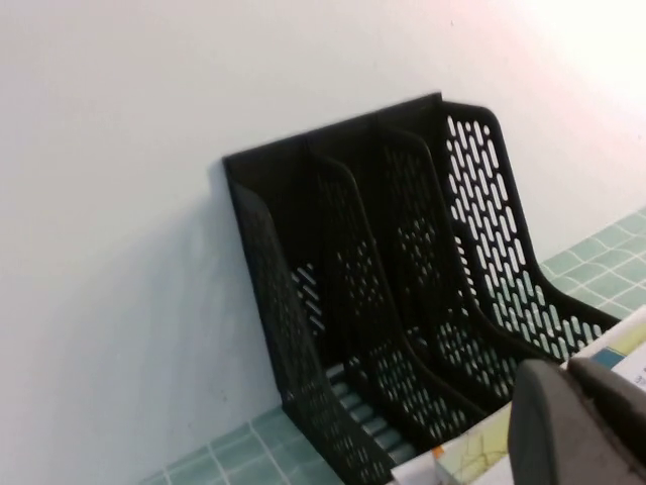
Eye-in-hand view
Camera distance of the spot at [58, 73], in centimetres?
~47.0 centimetres.

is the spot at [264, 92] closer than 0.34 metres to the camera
Nope.

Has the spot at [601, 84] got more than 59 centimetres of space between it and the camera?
Yep.

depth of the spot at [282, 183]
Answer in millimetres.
~590 millimetres.

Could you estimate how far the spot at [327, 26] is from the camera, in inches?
~22.7 inches.

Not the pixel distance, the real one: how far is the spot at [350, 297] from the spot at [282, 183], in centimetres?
~13.5 centimetres.

